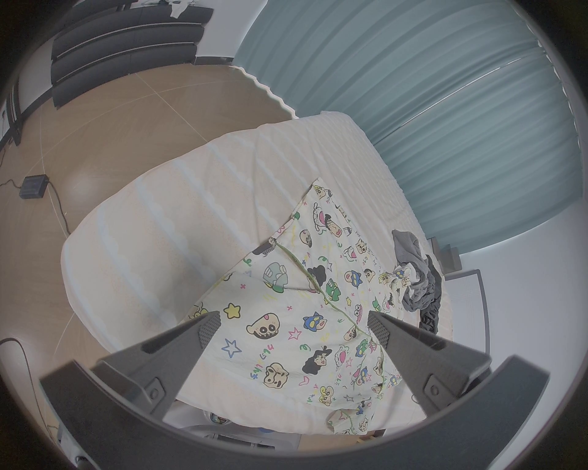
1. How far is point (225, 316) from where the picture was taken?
184 millimeters
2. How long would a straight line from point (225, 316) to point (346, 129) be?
995 millimeters
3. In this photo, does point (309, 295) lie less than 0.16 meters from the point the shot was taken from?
no
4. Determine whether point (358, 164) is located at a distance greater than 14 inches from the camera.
yes
